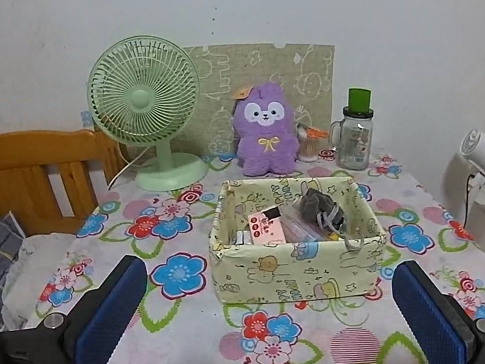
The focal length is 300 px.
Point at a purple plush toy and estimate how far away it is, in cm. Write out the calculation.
Position in the image: (265, 136)
Edge pixels: (235, 134), (295, 125)
Apparent size = √((295 - 235)² + (134 - 125)²) = 61 px
True size ≈ 14.0 cm
Depth = focal length · true size / apparent size = 300 · 14.0 / 61 = 68.9 cm
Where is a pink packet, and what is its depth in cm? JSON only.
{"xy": [265, 228], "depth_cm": 36.8}
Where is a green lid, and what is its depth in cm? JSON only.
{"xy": [359, 99], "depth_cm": 61.6}
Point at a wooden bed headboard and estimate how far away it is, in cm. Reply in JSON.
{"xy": [19, 174], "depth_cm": 69.7}
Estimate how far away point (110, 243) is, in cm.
44.1
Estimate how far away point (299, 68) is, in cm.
70.5
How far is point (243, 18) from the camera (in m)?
0.637
